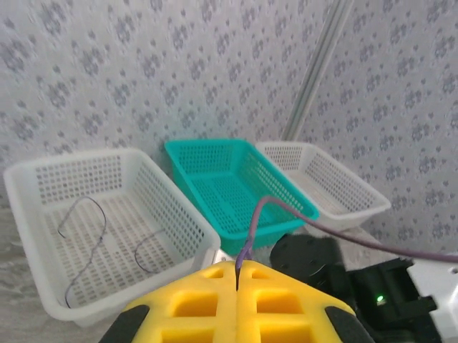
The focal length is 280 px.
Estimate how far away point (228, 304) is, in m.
0.065
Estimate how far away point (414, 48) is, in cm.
69.6
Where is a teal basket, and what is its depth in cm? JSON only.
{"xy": [223, 175], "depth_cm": 83.9}
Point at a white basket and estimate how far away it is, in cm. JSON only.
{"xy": [140, 200], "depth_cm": 63.9}
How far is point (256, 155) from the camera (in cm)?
79.6
